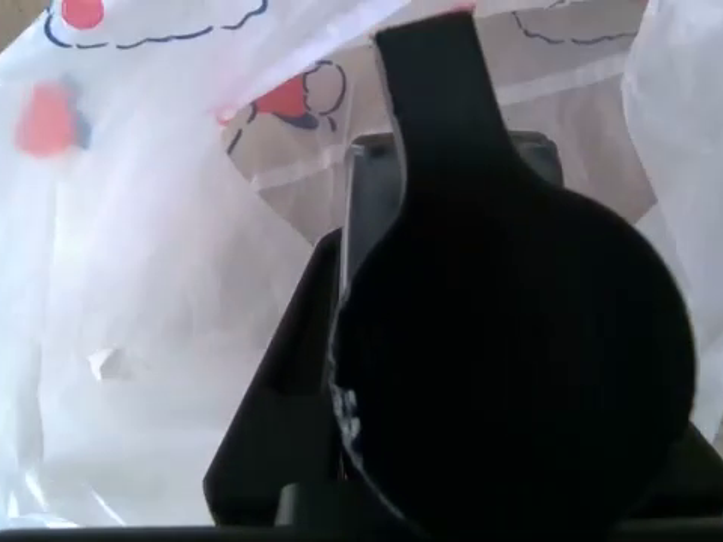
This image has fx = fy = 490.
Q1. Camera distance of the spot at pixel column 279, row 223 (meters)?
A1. 0.238 meters.

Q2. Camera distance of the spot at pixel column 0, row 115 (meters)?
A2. 0.153 meters.

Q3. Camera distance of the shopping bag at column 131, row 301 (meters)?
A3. 0.204 meters.

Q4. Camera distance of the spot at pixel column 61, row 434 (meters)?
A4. 0.172 meters.

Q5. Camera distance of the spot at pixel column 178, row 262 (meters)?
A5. 0.219 meters.

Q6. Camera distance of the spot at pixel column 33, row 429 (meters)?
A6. 0.170 meters.

